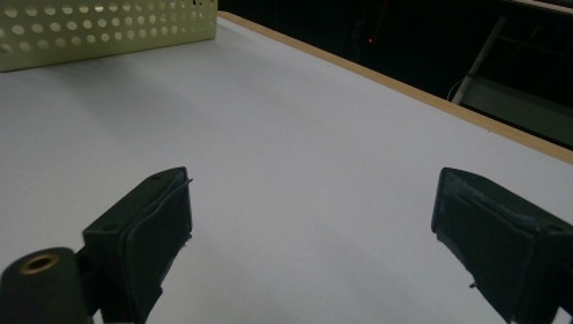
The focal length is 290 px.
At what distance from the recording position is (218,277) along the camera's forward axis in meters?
0.157

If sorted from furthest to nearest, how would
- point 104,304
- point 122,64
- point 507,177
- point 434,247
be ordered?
point 122,64 > point 507,177 > point 434,247 > point 104,304

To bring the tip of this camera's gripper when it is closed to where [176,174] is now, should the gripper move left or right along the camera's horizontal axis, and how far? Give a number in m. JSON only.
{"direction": "left", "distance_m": 0.042}

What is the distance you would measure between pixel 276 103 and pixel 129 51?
20.6cm

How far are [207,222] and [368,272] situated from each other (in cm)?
10.2

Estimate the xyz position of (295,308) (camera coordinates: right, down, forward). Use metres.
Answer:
(0.005, 0.075, 0.150)

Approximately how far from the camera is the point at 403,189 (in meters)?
0.237

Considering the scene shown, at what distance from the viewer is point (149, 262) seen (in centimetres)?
6.9

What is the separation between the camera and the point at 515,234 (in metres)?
0.066

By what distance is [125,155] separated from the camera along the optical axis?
0.219 m

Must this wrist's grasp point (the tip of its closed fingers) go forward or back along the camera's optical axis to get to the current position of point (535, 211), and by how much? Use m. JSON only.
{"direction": "back", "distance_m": 0.045}

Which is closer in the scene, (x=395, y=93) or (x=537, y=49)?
(x=395, y=93)

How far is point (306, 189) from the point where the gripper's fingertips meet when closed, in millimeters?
109

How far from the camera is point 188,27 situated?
40.8cm

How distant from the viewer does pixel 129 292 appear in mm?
62

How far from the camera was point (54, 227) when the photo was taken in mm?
165

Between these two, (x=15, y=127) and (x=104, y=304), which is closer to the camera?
(x=104, y=304)

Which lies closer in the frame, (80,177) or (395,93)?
(80,177)

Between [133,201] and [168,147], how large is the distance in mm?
172

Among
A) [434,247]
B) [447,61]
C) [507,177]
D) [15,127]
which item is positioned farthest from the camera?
[447,61]

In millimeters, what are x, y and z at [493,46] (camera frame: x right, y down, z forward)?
(987, -548, 1383)

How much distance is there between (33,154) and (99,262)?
0.204 metres

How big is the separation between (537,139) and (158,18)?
1.710ft

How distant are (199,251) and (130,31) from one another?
0.314 m

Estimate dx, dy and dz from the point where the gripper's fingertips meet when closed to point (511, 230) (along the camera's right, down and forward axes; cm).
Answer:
(4.3, 0.9, -4.6)

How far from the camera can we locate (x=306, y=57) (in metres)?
0.449

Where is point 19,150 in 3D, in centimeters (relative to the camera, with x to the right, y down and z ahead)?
(-19.0, -0.8, 20.8)
